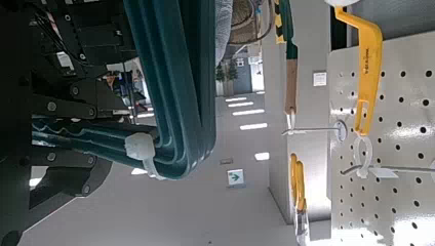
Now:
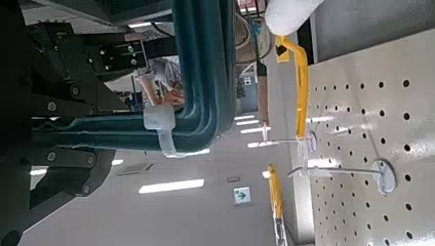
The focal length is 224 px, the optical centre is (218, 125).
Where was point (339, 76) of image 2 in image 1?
[391, 61]
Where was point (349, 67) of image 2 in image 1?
[410, 51]
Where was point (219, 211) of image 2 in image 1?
[212, 192]
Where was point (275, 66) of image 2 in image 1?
[273, 47]
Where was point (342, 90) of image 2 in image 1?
[394, 78]
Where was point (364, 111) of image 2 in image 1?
[427, 102]
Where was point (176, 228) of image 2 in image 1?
[170, 208]
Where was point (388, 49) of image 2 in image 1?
out of view
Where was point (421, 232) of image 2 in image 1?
out of view
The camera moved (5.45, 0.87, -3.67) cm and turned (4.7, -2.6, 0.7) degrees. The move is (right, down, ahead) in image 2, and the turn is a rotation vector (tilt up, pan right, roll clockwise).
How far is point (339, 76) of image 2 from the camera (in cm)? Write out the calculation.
In image 1: (391, 61)
Lens distortion: small
Without the rotation = (391, 61) rotated by (-4.7, 2.6, -0.7) degrees = (403, 76)
Shift in x = 403 - 339 = 64 px
Pixels from centre = 403 - 218 = 185 px
Depth = (focal length * move right - pixels from centre * move ahead) / shift = (224 * 5.45 - 185 * (-3.67)) / 64 = (1220.8 - (-678.95)) / 64 = 1899.75 / 64 = 29.7 cm
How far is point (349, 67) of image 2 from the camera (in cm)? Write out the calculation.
In image 1: (410, 51)
Lens distortion: small
Without the rotation = (410, 51) rotated by (-4.7, 2.6, -0.7) degrees = (422, 66)
Shift in x = 422 - 349 = 73 px
Pixels from centre = 422 - 218 = 204 px
Depth = (focal length * move right - pixels from centre * move ahead) / shift = (224 * 5.45 - 204 * (-3.67)) / 73 = (1220.8 - (-748.68)) / 73 = 1969.48 / 73 = 27.0 cm
